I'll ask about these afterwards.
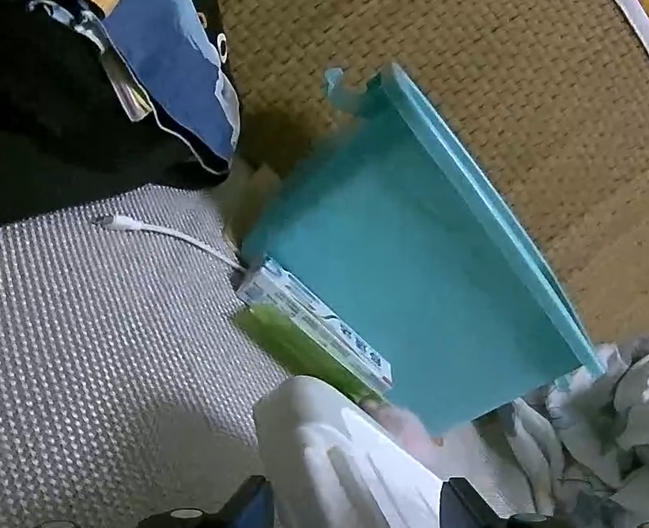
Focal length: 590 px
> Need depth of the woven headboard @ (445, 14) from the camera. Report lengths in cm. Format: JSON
{"value_cm": 54.2}
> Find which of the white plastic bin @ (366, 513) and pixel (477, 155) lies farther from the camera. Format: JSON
{"value": "pixel (477, 155)"}
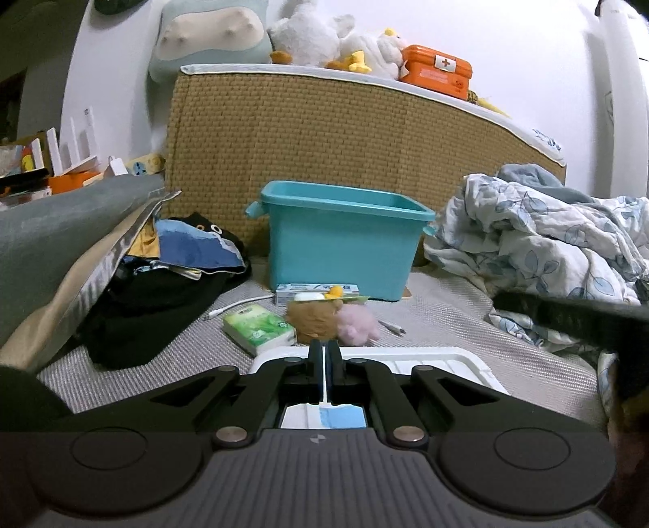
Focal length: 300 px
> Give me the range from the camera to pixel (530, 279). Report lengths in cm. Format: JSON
{"value_cm": 42.7}
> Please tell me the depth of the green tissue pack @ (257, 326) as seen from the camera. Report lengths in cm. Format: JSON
{"value_cm": 32.4}
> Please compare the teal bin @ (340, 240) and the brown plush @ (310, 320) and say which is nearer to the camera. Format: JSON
{"value": "brown plush"}
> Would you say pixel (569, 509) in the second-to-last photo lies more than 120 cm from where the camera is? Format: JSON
{"value": false}
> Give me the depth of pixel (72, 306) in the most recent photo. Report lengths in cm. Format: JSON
{"value_cm": 25.3}
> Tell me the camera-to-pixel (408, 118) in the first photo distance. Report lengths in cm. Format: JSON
{"value_cm": 33.1}
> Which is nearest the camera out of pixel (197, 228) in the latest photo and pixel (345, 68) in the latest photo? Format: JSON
{"value": "pixel (197, 228) in the latest photo"}
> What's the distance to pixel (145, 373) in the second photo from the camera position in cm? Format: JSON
{"value_cm": 25.5}
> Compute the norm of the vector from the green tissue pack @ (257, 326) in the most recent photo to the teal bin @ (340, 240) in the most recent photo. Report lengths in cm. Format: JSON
{"value_cm": 18.2}
